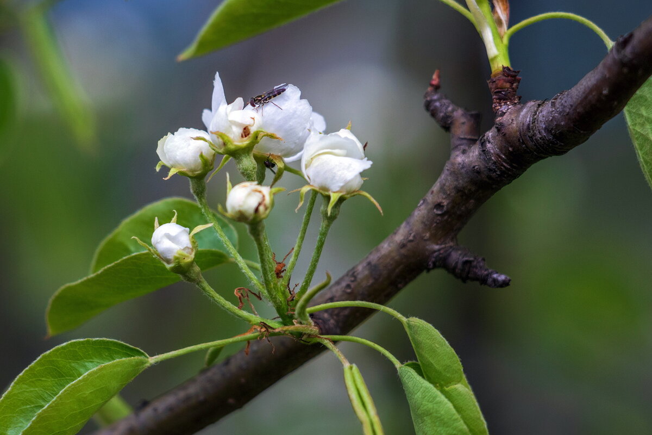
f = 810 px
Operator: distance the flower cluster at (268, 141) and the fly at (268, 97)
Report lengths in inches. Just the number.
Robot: 0.3
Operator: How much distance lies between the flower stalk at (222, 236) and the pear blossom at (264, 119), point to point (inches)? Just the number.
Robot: 0.8
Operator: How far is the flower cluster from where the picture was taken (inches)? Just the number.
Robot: 5.6
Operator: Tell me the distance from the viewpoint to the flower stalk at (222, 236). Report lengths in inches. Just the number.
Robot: 5.4
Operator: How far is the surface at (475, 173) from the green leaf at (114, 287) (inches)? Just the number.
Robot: 2.8
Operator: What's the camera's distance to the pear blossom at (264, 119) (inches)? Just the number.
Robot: 5.4
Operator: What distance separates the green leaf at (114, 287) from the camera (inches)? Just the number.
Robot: 6.1
